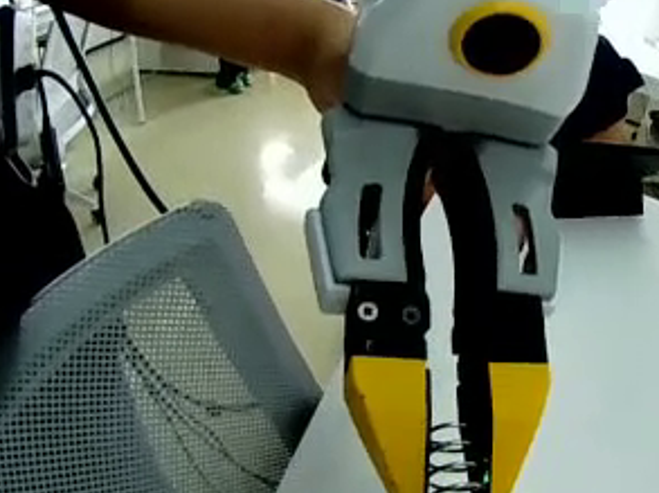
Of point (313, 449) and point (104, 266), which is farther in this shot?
point (313, 449)

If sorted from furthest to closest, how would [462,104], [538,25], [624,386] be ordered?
[624,386], [462,104], [538,25]

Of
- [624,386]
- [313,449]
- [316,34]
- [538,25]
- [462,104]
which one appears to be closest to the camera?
[538,25]

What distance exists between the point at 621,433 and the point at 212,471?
1.005ft

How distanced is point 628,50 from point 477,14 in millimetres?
2749

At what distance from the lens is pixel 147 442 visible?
255 mm

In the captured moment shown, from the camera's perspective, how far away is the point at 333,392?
340mm

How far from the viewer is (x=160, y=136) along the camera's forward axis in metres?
2.67

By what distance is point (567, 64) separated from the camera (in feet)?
0.41

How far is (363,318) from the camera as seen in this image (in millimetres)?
130

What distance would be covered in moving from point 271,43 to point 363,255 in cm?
15.2

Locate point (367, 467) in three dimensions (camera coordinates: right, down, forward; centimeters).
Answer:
(2.0, 14.4, 28.9)

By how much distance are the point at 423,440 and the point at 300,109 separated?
9.765 ft

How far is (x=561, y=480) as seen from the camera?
26.9cm

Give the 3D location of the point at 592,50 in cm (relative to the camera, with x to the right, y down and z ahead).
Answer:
(7.5, -6.4, 12.1)

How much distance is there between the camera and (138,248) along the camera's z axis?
0.821 feet

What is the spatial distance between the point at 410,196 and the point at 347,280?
37 mm

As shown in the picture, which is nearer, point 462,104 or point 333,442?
point 462,104

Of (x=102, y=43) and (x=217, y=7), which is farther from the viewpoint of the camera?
(x=102, y=43)

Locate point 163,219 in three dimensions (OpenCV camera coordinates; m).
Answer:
(-0.097, -0.018, 0.262)

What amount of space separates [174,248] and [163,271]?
0.01m

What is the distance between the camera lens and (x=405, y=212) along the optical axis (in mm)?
147

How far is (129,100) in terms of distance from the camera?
3.28 m
